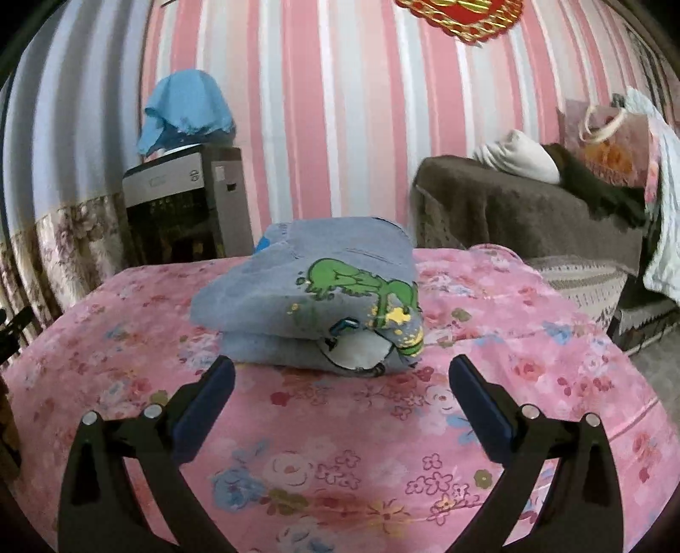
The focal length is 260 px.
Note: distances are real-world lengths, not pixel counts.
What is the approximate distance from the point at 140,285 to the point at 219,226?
0.328m

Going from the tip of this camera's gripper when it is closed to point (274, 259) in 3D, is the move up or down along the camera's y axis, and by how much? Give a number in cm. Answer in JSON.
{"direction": "up", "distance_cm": 6.1}

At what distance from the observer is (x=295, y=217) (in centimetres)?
99.0

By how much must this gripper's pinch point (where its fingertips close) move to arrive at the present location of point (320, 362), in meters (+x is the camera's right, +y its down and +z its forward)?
(-0.020, 0.038, 0.100)

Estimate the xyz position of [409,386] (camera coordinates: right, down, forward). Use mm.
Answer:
(59, 92, 208)

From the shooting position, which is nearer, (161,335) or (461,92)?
(161,335)

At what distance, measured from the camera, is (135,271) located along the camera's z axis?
551mm

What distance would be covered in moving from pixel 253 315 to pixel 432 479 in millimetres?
192

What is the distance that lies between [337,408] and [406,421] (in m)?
0.056

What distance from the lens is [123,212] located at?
752 millimetres

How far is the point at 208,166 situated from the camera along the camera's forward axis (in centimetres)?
63.4

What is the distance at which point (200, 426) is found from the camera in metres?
0.069

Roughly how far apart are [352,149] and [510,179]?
1.830 feet

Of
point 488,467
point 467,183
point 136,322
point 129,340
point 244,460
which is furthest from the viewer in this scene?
point 467,183

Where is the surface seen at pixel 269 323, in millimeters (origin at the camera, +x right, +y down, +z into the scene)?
(-61, 37, 216)

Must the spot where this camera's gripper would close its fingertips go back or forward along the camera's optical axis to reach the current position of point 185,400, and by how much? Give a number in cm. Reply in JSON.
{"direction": "back", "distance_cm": 6.0}

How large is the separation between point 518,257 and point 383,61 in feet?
2.678

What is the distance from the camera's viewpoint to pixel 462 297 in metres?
0.335

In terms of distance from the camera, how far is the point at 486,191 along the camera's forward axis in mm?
479

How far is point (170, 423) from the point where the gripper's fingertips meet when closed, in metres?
0.089

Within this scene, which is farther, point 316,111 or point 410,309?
point 316,111

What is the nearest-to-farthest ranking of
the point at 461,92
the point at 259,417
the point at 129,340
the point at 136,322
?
the point at 259,417, the point at 129,340, the point at 136,322, the point at 461,92

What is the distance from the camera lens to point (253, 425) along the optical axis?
0.586 feet

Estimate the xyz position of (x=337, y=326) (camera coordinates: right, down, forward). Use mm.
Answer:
(-2, 37, 206)

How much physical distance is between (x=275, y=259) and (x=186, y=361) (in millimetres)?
162

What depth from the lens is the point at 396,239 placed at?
39.1cm

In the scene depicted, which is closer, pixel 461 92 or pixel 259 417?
pixel 259 417
